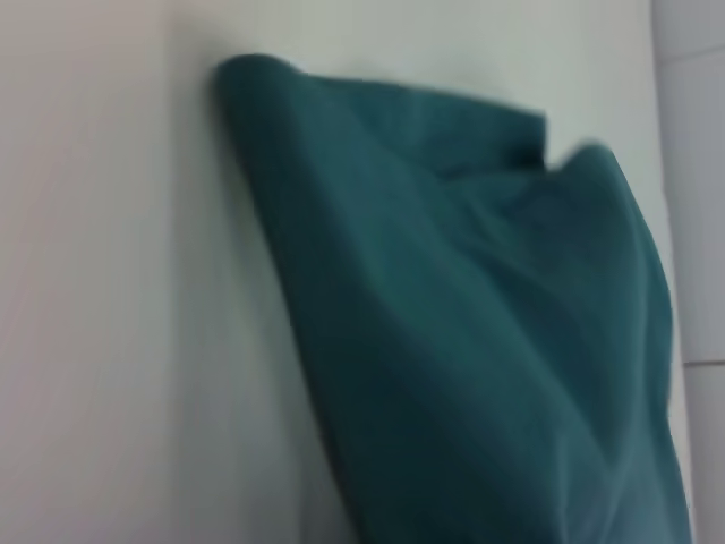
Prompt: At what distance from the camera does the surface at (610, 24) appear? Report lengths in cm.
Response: Approximately 66.1 cm

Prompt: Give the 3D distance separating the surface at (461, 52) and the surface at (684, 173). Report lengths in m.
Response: Approximately 0.644 m

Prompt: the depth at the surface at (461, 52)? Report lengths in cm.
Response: Approximately 32.5 cm

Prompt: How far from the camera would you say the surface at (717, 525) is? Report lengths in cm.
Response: Approximately 77.2 cm

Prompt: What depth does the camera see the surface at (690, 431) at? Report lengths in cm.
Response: Approximately 80.2 cm

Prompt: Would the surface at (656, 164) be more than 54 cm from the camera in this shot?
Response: Yes

